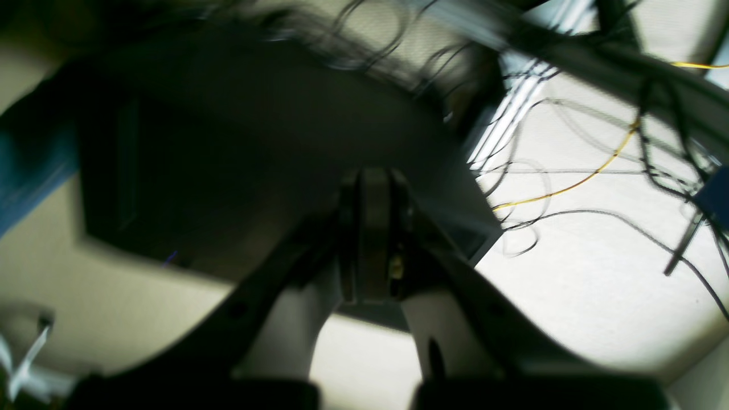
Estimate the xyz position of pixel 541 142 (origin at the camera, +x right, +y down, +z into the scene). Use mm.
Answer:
(236, -91, 425)

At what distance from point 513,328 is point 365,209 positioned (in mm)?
50

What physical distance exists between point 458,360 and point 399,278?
0.117 ft

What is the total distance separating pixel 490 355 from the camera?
0.05 m

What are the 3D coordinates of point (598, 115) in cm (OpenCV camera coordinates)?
(29.7, -12.1, 40.0)

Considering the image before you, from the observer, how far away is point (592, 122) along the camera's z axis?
406mm

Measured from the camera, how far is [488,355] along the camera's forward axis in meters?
0.05

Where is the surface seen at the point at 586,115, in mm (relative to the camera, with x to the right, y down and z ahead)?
(281, -121, 401)

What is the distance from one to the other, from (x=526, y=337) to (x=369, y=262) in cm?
4.8

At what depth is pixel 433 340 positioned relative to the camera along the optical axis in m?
0.08

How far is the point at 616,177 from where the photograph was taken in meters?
0.45

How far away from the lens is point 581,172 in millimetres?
448

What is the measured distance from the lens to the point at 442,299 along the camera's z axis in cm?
7.2

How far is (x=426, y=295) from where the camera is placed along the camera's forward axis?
83 mm

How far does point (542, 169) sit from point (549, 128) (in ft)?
0.20

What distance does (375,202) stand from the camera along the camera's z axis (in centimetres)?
9.4

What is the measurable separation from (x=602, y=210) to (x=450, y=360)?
1.775ft
